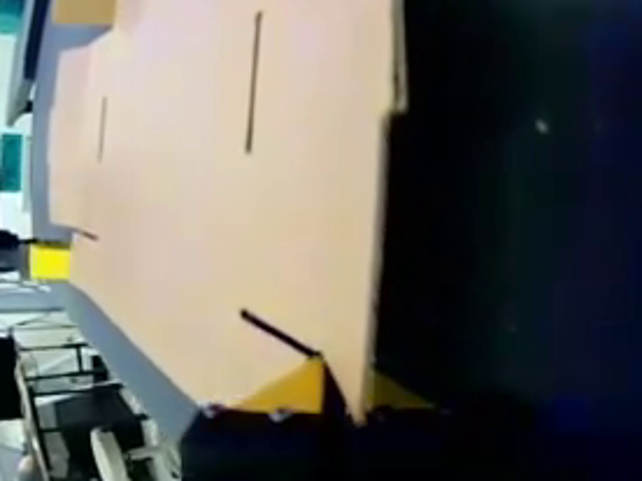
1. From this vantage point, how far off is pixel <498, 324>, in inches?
Pixel <498, 324> sits about 3.3 inches away.
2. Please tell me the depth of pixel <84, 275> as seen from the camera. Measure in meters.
I'd estimate 0.305 meters.
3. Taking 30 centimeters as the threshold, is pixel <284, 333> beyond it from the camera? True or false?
False
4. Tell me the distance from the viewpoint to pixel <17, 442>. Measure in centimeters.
It's about 267.9 centimeters away.
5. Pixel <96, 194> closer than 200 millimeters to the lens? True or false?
False
